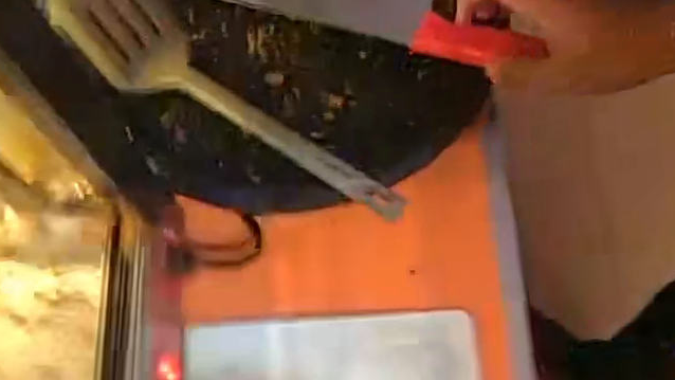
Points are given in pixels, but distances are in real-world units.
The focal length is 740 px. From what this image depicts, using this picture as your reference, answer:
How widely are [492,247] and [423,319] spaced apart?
7.4 cm

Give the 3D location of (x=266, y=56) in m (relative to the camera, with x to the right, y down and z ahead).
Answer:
(-0.058, -0.109, 0.591)

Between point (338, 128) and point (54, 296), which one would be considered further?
point (338, 128)

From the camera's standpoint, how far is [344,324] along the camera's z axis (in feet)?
1.82

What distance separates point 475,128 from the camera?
21.46 inches

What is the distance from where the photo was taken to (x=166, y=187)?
1.761 ft

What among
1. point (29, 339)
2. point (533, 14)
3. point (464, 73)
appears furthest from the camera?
point (464, 73)

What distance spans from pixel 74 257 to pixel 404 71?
273mm

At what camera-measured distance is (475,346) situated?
55.5cm

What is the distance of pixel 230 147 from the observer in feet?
1.92

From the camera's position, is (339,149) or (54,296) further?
(339,149)

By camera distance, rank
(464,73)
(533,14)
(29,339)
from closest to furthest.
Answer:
(29,339)
(533,14)
(464,73)

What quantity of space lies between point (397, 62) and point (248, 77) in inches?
4.71

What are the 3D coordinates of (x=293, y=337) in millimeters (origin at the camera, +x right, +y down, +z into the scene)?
(-32, 106, 547)

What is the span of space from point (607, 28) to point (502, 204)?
0.494 ft

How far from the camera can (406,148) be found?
1.807ft

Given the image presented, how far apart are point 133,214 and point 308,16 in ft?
0.79

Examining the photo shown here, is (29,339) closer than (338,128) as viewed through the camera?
Yes

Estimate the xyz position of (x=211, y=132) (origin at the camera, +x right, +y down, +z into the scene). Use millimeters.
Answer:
(-103, -47, 592)

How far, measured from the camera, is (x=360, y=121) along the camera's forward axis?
0.56 metres

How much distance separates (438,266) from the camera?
56.5cm

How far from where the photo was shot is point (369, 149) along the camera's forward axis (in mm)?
554

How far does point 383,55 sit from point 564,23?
14.0cm
